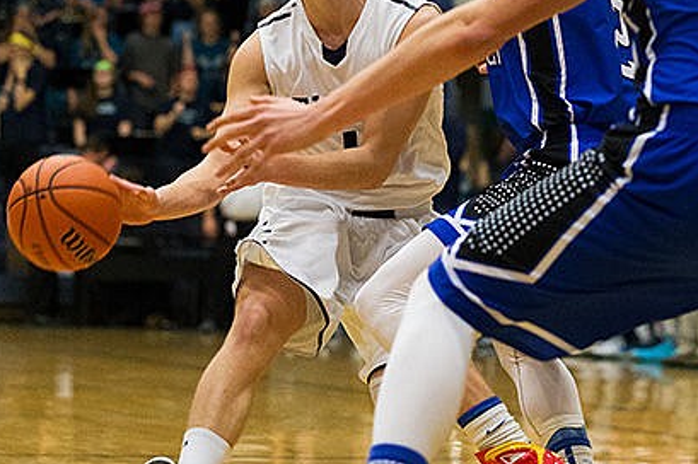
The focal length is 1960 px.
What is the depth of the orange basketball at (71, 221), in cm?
426.6
